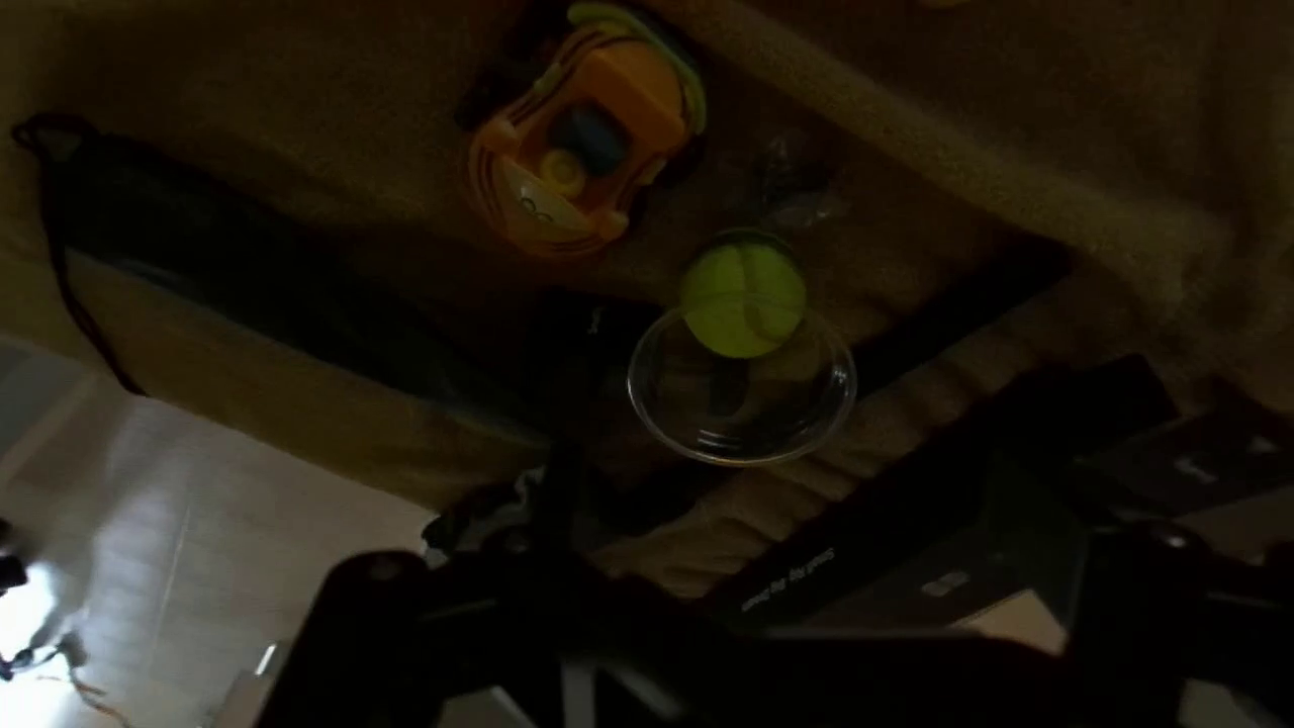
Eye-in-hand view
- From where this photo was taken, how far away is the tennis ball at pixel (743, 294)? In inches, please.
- 13.7 inches, roughly.
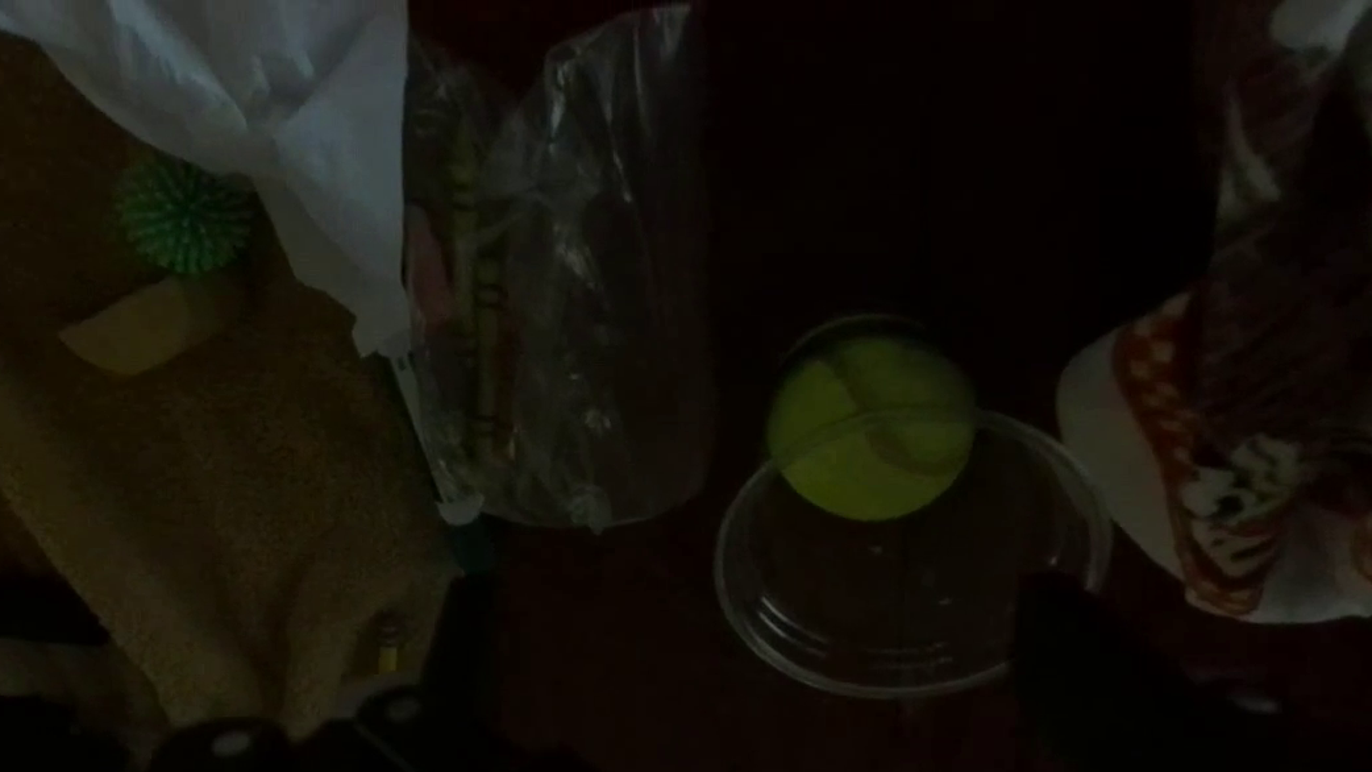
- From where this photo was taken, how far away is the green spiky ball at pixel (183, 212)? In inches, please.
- 11.4 inches, roughly.
